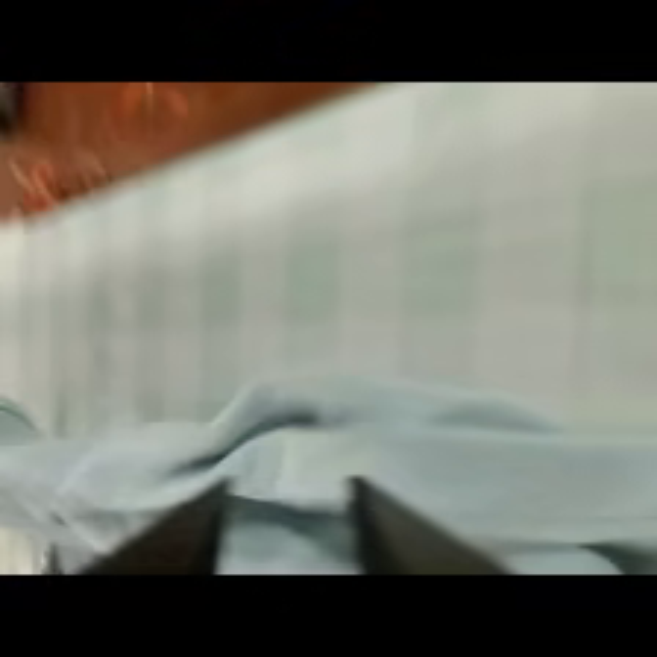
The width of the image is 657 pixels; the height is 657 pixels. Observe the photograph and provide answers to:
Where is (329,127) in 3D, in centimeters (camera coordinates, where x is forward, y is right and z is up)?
(33.5, 2.2, 11.8)

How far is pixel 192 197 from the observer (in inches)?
16.81

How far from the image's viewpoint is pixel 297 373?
0.349 metres

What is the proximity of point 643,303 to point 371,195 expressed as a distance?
13.3 cm

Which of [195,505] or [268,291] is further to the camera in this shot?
[268,291]

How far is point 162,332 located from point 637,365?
0.304m

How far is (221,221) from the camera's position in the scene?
403mm

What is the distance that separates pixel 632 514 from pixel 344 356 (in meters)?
0.140

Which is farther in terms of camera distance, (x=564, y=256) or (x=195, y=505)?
(x=564, y=256)

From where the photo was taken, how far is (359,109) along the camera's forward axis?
320 mm

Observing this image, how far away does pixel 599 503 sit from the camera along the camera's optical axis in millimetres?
238

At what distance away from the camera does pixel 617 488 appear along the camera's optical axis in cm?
23.4

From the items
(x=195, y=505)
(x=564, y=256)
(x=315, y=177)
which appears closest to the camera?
(x=195, y=505)

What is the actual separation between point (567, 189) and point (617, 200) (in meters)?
0.019

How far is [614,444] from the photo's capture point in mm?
237

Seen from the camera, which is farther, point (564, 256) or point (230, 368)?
point (230, 368)

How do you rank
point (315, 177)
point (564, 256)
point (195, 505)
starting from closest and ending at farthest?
1. point (195, 505)
2. point (564, 256)
3. point (315, 177)

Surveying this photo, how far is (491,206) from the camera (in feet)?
0.872

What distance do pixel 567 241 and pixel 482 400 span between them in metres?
0.072

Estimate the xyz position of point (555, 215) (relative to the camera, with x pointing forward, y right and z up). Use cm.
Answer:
(24.6, 9.9, 5.5)

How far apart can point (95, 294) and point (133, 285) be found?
0.202 ft

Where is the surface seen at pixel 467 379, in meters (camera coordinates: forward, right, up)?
(0.278, 0.075, -0.006)

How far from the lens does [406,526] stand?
156mm
